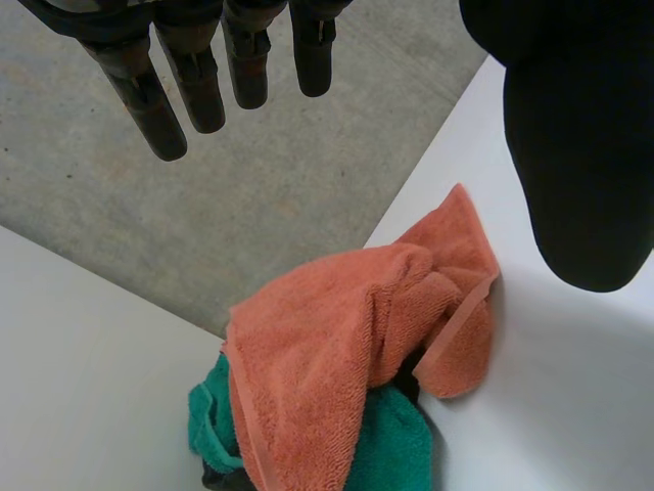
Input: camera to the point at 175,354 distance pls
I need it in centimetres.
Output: 60.0 centimetres
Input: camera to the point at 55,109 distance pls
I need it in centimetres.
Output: 60.2 centimetres
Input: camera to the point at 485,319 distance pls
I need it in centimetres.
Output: 28.2 centimetres
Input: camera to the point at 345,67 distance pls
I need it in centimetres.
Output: 64.1 centimetres
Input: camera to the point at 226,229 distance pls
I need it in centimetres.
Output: 67.7 centimetres
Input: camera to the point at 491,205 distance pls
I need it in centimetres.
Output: 39.9 centimetres
